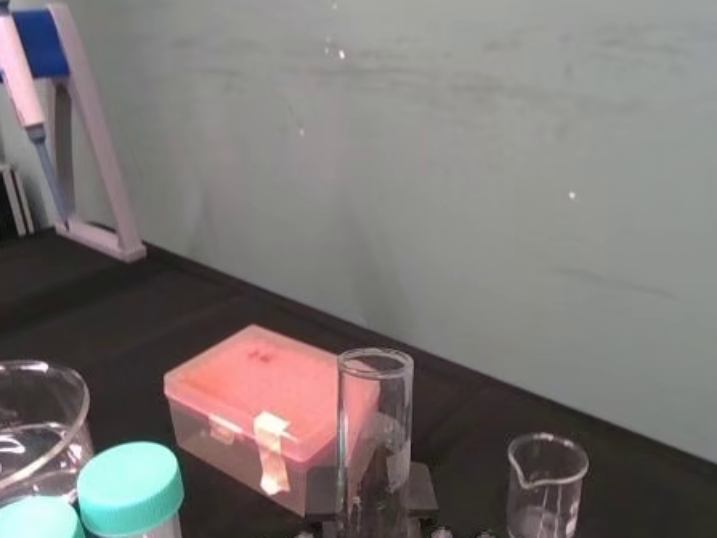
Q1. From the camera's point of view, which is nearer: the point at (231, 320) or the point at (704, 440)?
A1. The point at (231, 320)

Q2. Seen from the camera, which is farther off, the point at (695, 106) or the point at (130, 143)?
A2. The point at (130, 143)

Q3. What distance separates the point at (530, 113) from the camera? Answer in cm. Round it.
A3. 69 centimetres

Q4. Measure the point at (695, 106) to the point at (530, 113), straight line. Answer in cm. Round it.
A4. 16 centimetres

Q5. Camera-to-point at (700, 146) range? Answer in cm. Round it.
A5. 60 centimetres

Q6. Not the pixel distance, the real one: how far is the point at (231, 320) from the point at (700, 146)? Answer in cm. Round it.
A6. 46 centimetres

